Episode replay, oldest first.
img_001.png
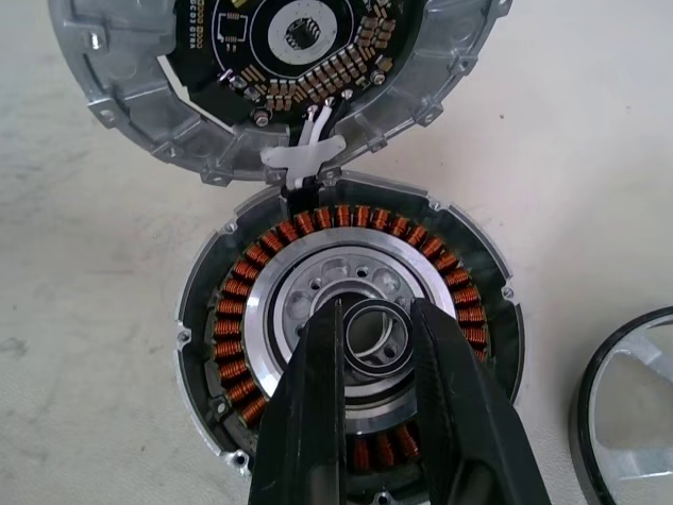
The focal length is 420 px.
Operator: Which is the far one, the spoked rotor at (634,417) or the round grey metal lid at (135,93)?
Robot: the spoked rotor
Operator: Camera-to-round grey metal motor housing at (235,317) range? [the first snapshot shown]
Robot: 4.5 inches
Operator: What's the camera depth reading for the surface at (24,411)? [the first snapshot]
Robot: 4.7 inches
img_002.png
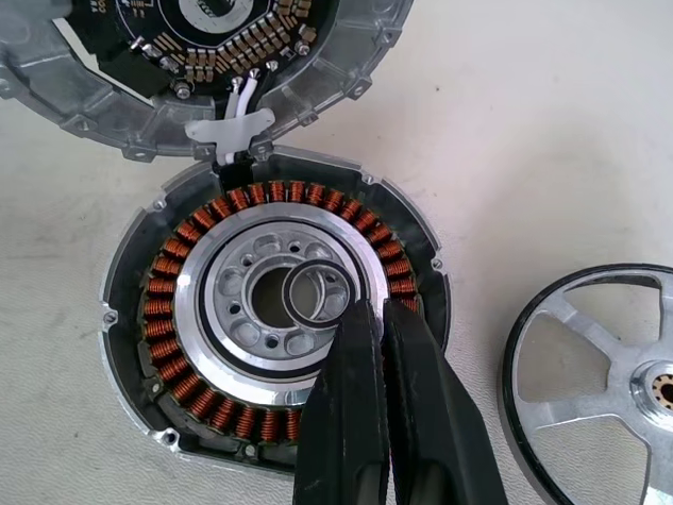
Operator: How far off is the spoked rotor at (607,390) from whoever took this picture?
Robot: 4.4 inches
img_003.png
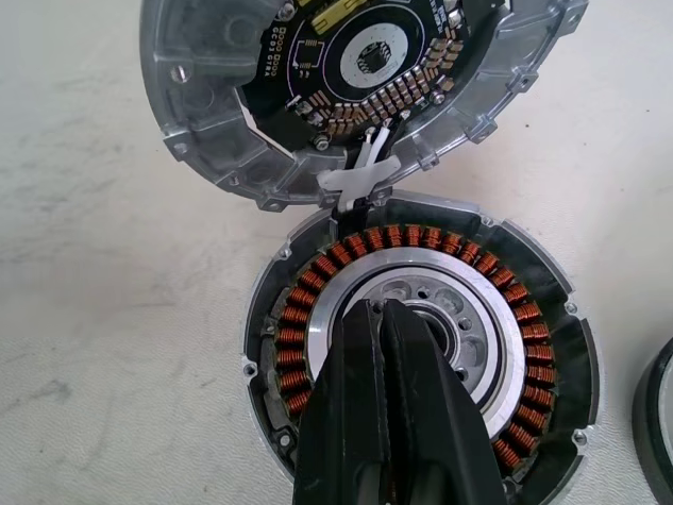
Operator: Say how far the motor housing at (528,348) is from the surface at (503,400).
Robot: 0.7 inches
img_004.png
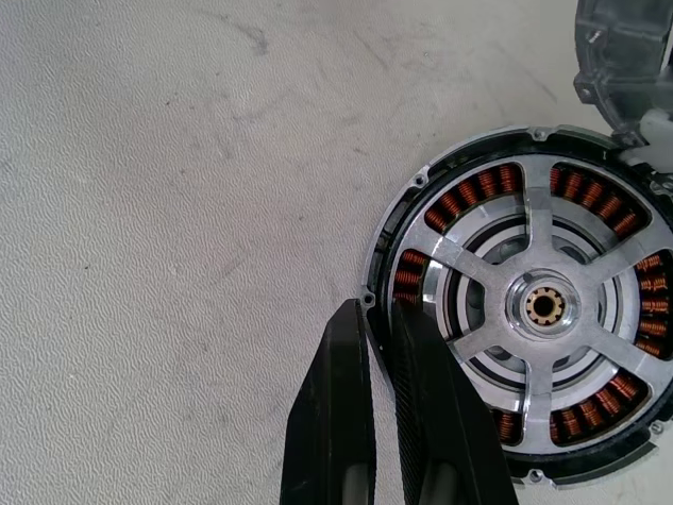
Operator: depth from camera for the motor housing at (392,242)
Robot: 4.0 inches
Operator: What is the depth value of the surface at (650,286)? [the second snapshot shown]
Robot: 5.3 inches
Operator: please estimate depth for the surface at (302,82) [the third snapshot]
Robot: 3.4 inches
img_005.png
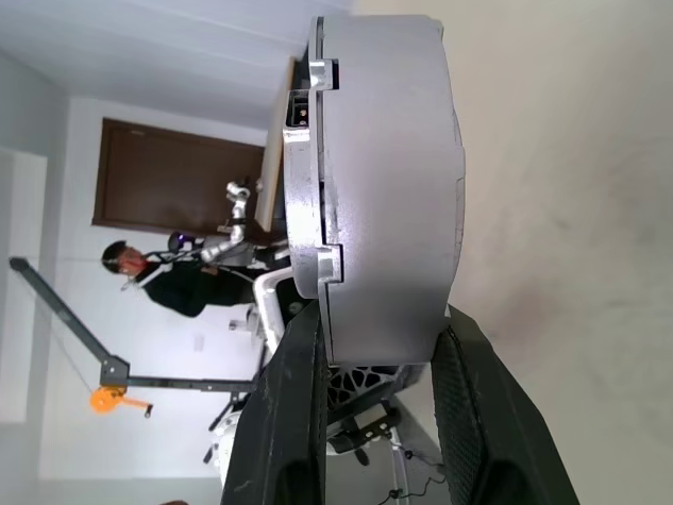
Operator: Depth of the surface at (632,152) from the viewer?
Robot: 6.4 inches
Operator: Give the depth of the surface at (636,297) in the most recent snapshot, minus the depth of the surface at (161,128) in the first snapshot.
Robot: 2.4 inches
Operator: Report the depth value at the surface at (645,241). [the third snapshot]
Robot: 6.1 inches
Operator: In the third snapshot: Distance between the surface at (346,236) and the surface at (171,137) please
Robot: 2.6 inches
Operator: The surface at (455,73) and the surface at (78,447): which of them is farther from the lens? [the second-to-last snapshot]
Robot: the surface at (455,73)
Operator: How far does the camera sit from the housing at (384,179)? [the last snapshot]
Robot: 2.8 inches
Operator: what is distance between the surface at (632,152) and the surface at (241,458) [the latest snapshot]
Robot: 7.0 inches
